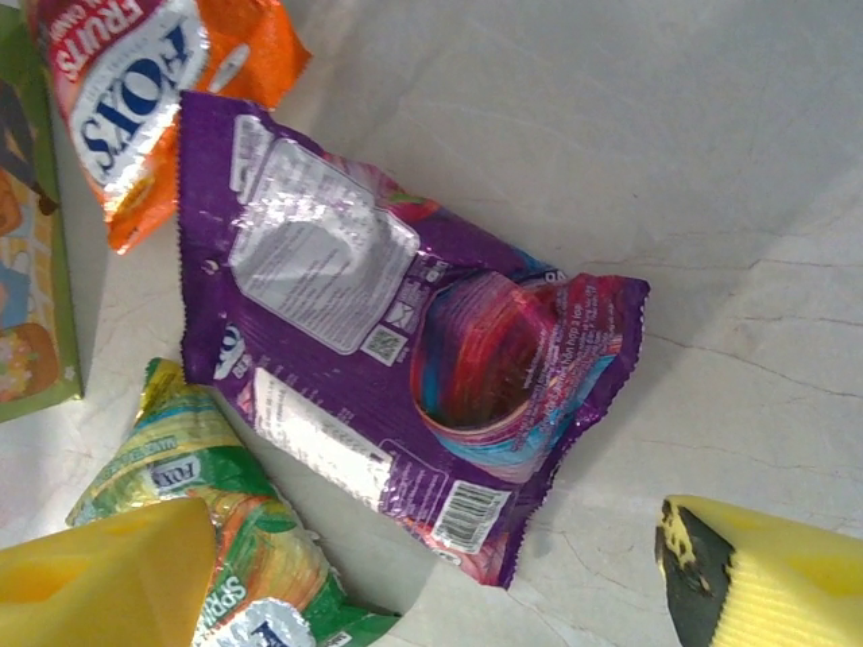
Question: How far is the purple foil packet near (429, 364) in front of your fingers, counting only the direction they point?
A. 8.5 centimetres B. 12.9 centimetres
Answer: A. 8.5 centimetres

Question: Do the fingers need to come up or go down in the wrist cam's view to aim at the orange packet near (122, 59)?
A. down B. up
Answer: B. up

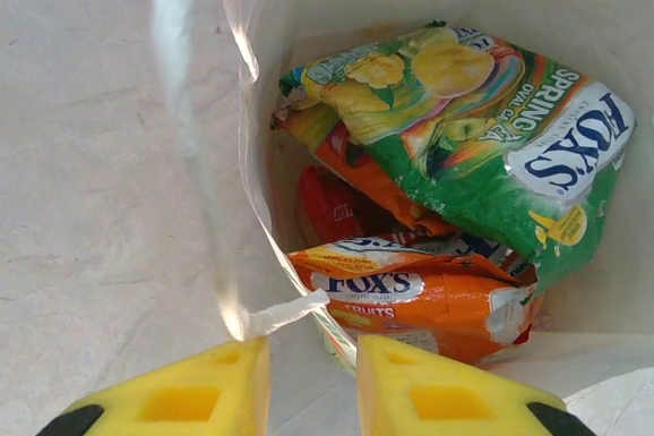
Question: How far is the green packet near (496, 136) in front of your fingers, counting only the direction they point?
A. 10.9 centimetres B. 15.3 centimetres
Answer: A. 10.9 centimetres

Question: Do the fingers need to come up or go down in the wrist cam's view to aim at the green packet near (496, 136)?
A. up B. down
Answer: A. up

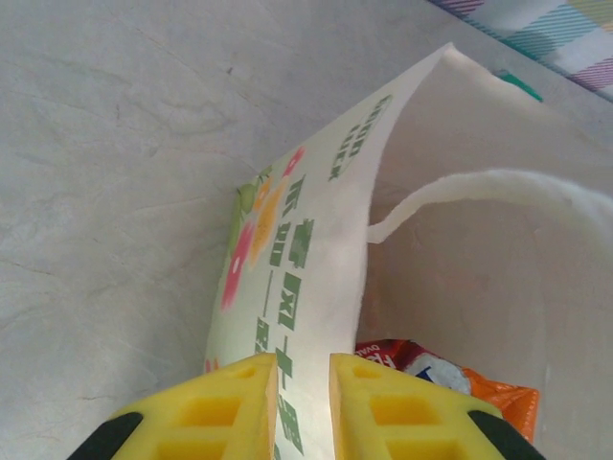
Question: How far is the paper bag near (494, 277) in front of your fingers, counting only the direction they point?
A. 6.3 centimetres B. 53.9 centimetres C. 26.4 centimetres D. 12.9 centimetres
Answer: D. 12.9 centimetres

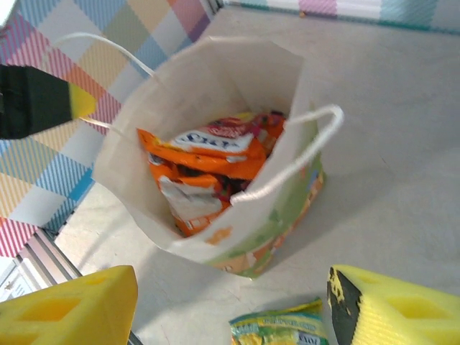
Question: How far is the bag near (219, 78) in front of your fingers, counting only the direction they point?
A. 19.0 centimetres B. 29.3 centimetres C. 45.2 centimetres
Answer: B. 29.3 centimetres

